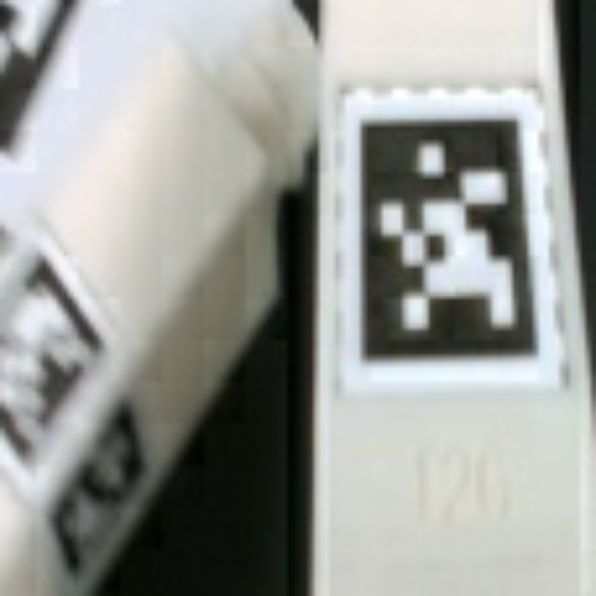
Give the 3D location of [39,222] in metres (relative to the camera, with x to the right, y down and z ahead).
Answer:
(-0.052, -0.008, 0.178)

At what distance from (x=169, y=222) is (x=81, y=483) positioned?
34 millimetres

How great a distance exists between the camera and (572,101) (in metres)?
0.226

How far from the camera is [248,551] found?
0.189m

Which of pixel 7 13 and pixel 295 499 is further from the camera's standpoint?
pixel 7 13

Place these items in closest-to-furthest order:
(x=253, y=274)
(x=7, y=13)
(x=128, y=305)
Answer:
(x=128, y=305) → (x=253, y=274) → (x=7, y=13)

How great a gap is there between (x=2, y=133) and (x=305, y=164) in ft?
0.248

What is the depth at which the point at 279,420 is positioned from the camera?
0.198 m

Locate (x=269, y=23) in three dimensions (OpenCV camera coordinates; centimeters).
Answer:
(-0.6, -3.6, 20.1)

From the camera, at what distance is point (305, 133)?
8.04 inches

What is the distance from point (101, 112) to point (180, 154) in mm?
51

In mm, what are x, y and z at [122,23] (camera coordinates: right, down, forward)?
(-46, -41, 234)

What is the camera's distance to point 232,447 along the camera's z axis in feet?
0.644

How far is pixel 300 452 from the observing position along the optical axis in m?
0.195

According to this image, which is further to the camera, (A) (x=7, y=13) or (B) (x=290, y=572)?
(A) (x=7, y=13)

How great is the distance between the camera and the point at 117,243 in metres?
0.176

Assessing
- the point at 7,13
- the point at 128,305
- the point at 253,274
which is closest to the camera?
the point at 128,305

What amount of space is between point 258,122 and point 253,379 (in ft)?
0.112

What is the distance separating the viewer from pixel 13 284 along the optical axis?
0.574ft

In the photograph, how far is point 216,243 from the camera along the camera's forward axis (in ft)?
0.581

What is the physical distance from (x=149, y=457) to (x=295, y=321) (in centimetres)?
4.0
